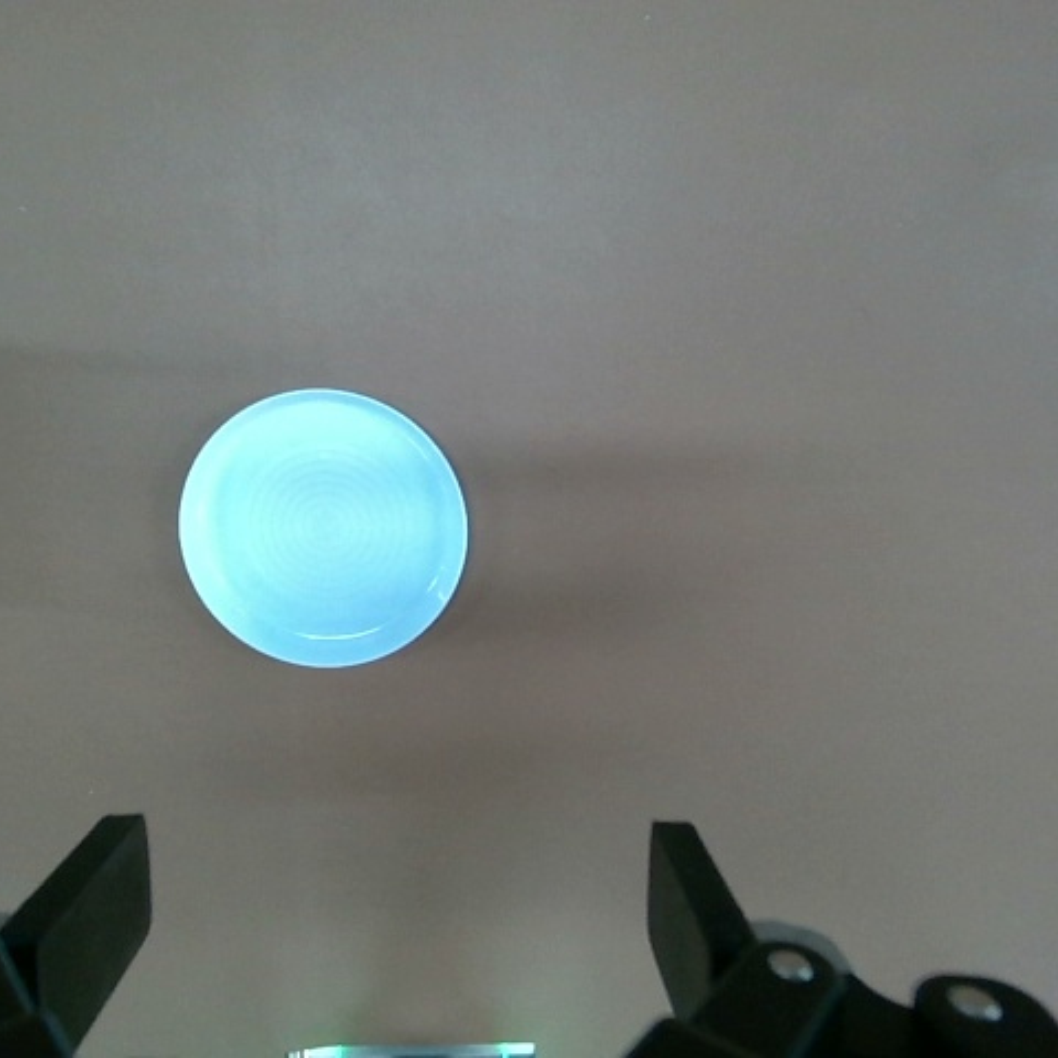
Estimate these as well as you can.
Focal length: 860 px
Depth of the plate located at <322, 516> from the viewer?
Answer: 56 centimetres
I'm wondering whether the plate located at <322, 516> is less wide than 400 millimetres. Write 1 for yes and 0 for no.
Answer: 1
